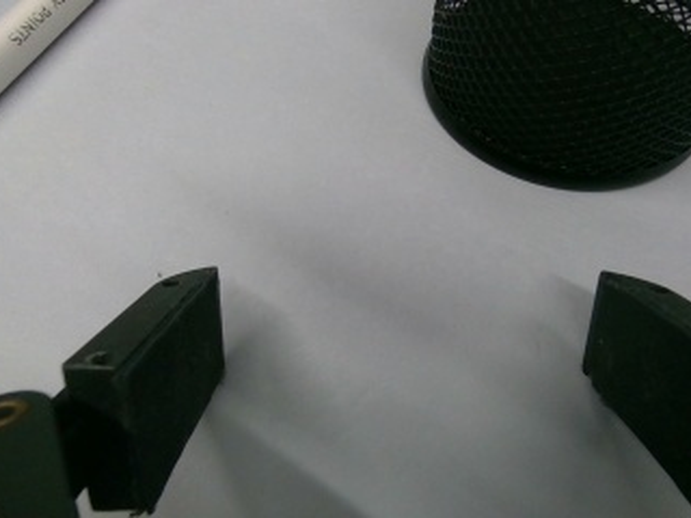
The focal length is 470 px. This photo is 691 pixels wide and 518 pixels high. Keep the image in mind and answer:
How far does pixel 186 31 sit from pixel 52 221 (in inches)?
3.11

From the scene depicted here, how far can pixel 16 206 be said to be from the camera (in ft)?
0.406

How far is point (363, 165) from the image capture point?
0.417 feet

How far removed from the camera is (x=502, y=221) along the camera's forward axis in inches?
4.63

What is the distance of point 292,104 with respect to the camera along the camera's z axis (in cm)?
13.9

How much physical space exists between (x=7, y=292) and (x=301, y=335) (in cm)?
7.1

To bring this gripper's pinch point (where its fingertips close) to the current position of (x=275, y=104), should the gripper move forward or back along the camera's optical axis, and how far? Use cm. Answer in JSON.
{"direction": "forward", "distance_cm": 2.7}

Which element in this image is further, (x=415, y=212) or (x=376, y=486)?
(x=415, y=212)

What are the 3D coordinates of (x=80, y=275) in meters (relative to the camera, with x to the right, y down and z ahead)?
(-0.063, 0.004, 0.113)

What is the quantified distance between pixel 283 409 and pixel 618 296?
6.6 centimetres

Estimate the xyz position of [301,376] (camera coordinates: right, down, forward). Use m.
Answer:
(-0.009, 0.025, 0.100)

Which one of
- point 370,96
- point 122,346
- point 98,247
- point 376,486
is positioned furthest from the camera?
point 370,96

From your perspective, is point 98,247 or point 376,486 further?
point 98,247

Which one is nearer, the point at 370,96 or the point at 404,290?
the point at 404,290

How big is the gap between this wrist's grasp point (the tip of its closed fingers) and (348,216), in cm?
2.2

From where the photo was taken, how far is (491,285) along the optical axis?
10.9cm

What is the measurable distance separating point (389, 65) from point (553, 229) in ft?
0.238

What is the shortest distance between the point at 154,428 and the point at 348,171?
0.082 meters

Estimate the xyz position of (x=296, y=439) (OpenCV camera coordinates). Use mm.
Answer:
(-10, 36, 94)

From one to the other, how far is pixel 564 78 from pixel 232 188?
8.3cm

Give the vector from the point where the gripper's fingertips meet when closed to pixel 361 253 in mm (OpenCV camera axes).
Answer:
(-8, -8, 2)

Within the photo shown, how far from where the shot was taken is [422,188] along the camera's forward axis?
123 millimetres

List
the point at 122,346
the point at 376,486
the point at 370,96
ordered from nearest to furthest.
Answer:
the point at 122,346
the point at 376,486
the point at 370,96

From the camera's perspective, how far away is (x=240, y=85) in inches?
5.66

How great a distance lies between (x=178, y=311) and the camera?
0.072m

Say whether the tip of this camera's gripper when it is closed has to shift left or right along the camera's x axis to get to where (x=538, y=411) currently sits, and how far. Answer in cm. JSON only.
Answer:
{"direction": "right", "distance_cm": 2.8}

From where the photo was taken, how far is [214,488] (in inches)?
3.51
